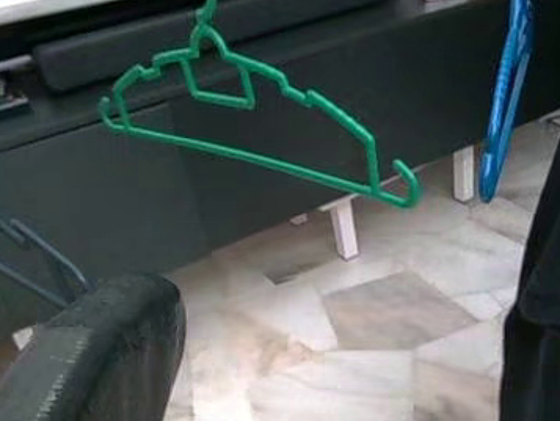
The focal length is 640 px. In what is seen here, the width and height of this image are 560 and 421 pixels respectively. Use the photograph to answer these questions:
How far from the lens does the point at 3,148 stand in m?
1.005

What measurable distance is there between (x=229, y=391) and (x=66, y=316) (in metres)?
1.157

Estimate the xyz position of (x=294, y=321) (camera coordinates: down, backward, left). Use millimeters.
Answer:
(234, -1335, -31)

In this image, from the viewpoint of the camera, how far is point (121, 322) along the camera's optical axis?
8.0cm

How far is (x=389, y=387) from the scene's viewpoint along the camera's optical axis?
111.8 cm

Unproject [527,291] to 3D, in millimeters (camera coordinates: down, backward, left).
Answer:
(67, -511, -208)

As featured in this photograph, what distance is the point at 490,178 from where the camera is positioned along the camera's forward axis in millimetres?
455

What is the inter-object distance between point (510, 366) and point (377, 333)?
618 millimetres

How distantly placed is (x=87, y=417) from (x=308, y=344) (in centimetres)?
122.3

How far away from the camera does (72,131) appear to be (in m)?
1.041

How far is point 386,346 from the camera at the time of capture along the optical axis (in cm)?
121.1

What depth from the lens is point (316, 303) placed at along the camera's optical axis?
4.509 ft

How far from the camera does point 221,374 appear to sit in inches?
48.54

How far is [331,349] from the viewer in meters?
1.234

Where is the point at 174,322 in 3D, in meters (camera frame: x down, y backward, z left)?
(0.018, -0.102, 0.017)
